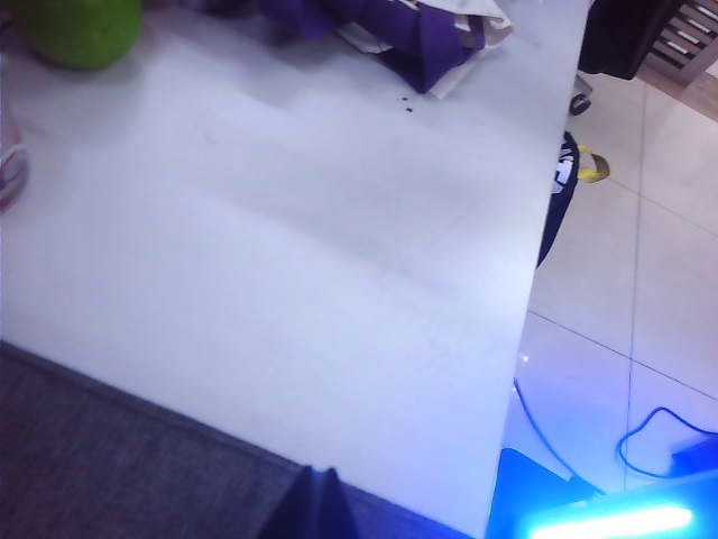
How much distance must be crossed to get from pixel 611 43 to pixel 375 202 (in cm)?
114.1

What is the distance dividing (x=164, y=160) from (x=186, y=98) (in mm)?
59

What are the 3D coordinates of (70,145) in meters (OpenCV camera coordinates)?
(-0.194, -0.082, 0.333)

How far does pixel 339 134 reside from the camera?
0.409 meters

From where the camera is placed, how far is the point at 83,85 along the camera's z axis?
35.4 centimetres

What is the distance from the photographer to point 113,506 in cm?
23.9

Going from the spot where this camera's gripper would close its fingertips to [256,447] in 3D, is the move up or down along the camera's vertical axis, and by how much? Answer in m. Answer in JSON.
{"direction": "down", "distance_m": 0.060}

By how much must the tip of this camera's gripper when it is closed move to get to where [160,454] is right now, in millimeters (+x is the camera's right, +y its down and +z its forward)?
(-95, 54, 161)

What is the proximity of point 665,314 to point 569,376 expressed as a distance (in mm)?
431

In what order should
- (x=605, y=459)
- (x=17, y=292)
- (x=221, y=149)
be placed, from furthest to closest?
1. (x=605, y=459)
2. (x=221, y=149)
3. (x=17, y=292)

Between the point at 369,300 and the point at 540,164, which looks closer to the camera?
the point at 369,300

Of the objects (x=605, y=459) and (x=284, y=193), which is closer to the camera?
(x=284, y=193)

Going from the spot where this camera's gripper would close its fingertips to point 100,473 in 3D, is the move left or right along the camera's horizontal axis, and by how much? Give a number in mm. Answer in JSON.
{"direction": "left", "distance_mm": 119}

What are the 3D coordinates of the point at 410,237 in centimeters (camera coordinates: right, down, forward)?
(3.1, -2.5, 38.7)

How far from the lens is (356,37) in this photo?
1.454 feet

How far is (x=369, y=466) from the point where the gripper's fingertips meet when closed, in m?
0.224

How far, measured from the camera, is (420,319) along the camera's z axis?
359mm

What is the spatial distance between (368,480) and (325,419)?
0.140 feet

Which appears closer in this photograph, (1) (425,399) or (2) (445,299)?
(1) (425,399)

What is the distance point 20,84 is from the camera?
0.340 meters

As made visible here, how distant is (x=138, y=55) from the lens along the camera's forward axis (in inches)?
14.96

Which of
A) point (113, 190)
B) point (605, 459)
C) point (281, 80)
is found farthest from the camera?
point (605, 459)

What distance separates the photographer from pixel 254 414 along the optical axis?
296 millimetres

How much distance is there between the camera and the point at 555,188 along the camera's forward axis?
0.958 meters

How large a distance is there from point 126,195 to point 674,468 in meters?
1.418

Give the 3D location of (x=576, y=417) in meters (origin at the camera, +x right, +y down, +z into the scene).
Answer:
(0.503, 0.355, 1.243)

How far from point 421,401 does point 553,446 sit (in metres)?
0.999
